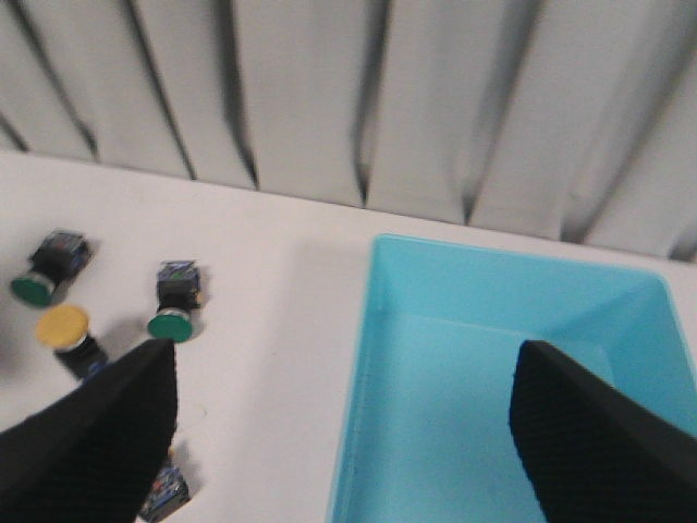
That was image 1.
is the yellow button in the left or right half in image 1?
left
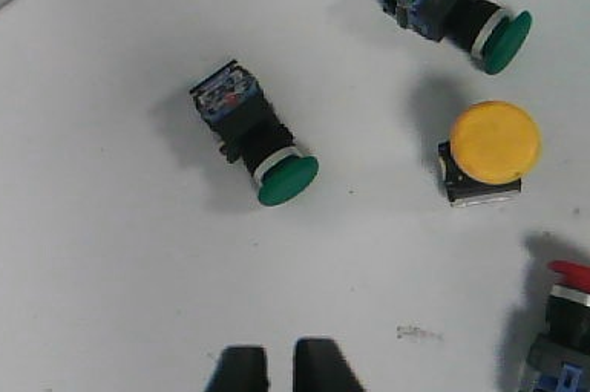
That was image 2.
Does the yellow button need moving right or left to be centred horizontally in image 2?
left
